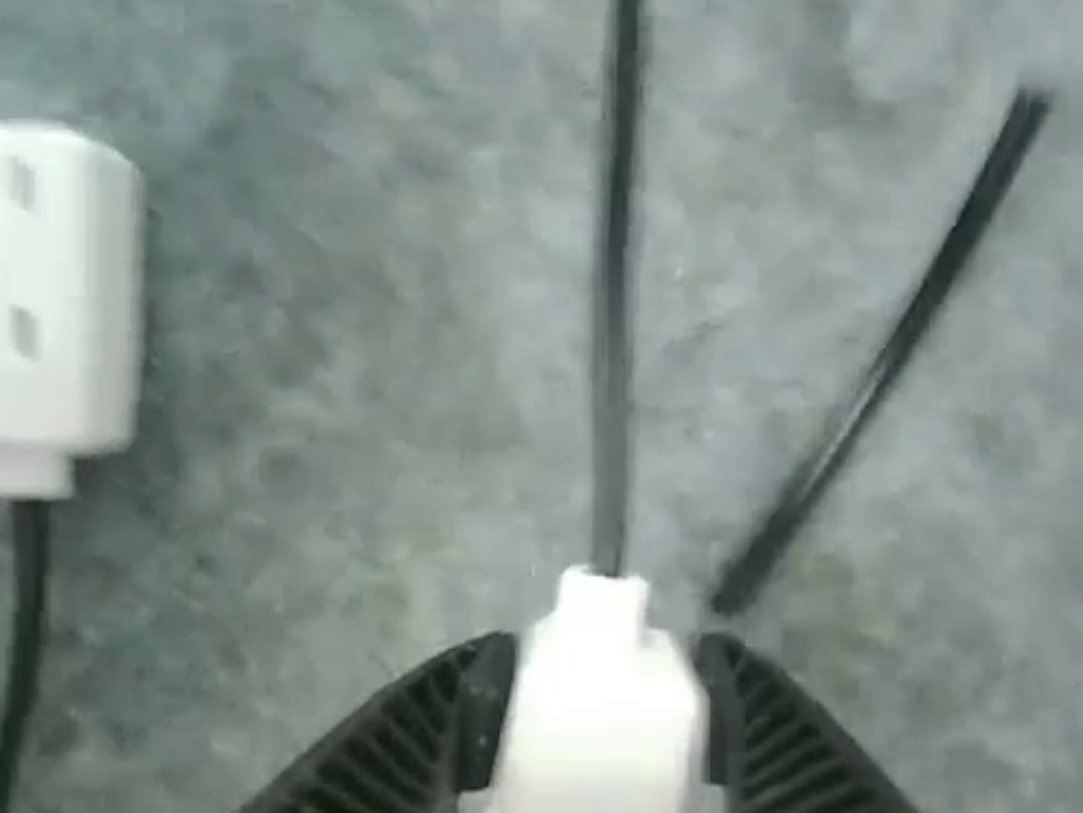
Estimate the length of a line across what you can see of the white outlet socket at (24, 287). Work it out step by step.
Real size ≈ 4.9 cm
Edge pixels: (24, 121), (24, 448)
Apparent size = 448 - 121 = 327 px
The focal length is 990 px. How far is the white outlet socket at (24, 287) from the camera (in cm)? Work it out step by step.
Depth = focal length · real size / apparent size = 990 · 4.9 / 327 = 14.8 cm
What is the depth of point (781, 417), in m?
0.176
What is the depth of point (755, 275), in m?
0.174
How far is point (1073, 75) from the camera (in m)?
0.176
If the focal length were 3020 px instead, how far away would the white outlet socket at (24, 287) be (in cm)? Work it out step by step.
Depth = focal length · real size / apparent size = 3020 · 4.9 / 327 = 45.3 cm
